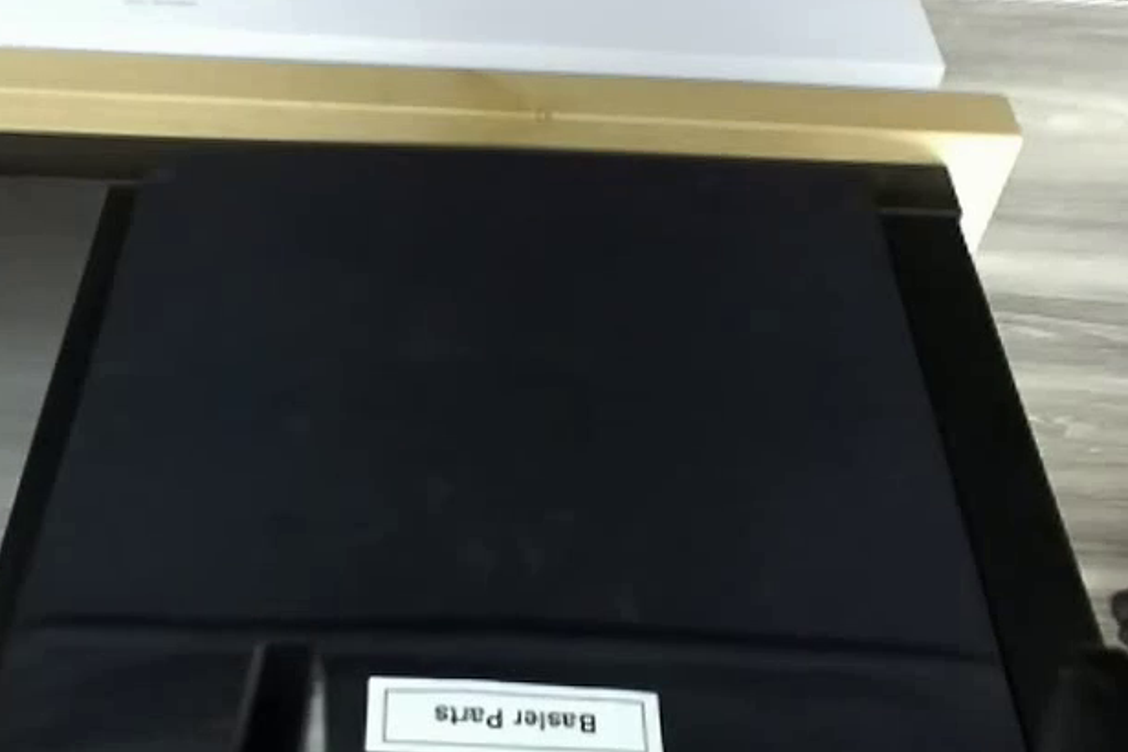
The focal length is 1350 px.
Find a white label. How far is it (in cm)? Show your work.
Location: (518, 721)
Edge pixels: (367, 713), (660, 729)
Size in pixels = √((660 - 367)² + (729 - 713)²) = 293 px
Real size ≈ 8.9 cm
Distance = focal length · real size / size in pixels = 1350 · 8.9 / 293 = 41.0 cm
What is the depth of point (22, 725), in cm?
40.7
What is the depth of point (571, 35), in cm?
67.0
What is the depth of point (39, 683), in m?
0.42
